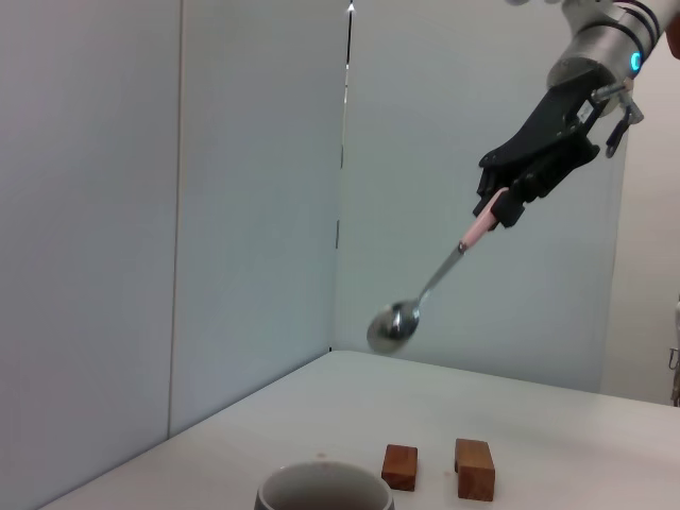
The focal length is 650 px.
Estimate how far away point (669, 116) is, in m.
2.75
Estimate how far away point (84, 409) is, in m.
0.55
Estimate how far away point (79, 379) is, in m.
0.54
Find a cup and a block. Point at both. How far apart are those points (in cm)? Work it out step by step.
Cup: at (310, 486), depth ≈ 40.3 cm
Block: at (475, 470), depth ≈ 55.0 cm
Gap in the image plane ≈ 13.9 cm
Depth gap = 55.0 - 40.3 = 14.7 cm
Total distance = √(gap in the image plane² + depth gap²) = √(13.9² + 14.7²) = 20.2 cm
